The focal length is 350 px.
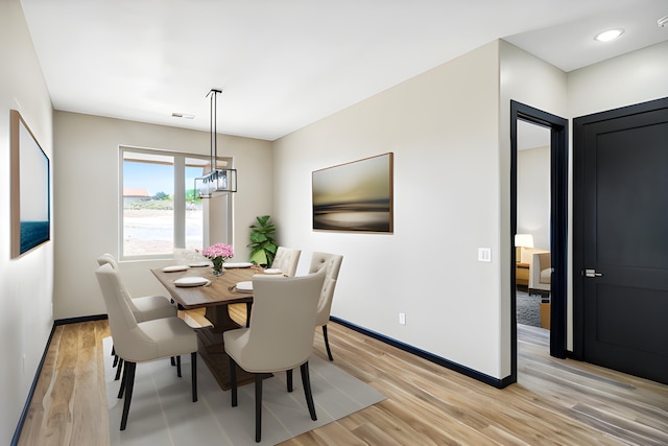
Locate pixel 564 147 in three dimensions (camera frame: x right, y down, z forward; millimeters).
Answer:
(2227, -727, 3373)

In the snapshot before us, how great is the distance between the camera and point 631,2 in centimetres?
228

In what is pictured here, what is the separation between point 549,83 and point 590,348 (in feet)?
8.19

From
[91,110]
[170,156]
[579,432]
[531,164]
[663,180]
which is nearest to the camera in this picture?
[579,432]

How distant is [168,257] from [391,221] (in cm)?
353

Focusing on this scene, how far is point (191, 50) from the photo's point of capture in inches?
115

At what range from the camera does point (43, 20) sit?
249cm

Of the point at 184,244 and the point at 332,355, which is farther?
the point at 184,244

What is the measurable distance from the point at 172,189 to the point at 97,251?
52.0 inches

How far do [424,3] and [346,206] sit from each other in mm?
2508

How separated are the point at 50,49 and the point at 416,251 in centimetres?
368

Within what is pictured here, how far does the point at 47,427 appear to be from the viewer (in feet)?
7.38

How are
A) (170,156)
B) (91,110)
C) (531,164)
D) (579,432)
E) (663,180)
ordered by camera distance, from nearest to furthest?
(579,432)
(663,180)
(91,110)
(170,156)
(531,164)

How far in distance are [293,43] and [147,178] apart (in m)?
3.54

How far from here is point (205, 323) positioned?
4648mm

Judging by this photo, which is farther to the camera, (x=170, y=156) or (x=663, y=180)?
(x=170, y=156)

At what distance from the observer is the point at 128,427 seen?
2246 mm

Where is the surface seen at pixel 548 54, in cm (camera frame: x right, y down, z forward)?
(186, -146, 303)

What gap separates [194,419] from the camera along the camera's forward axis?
2.35 meters

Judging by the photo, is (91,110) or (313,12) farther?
(91,110)

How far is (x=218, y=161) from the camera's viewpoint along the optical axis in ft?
19.1

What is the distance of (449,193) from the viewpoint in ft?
10.4

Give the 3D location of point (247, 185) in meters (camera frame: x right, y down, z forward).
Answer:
(-1.48, -0.65, 6.00)
